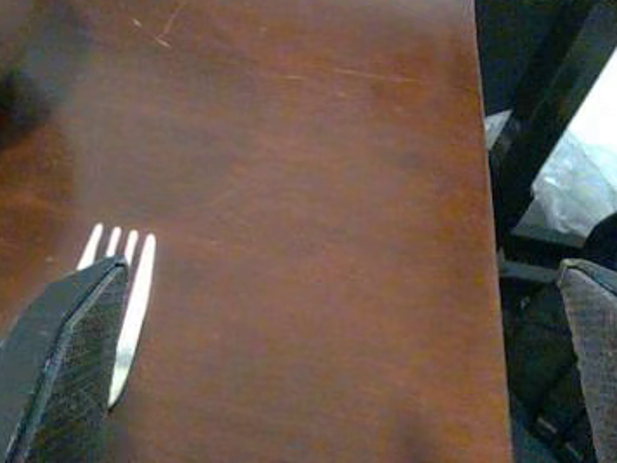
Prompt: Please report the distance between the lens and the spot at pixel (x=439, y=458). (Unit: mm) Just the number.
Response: 184

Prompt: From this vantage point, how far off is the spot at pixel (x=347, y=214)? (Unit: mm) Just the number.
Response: 239

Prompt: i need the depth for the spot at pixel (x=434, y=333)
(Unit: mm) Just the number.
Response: 212

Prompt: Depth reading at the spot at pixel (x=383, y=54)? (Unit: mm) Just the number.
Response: 316

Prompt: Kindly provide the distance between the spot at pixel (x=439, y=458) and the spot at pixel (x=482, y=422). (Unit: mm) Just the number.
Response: 19

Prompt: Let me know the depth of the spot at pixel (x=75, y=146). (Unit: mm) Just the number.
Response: 233

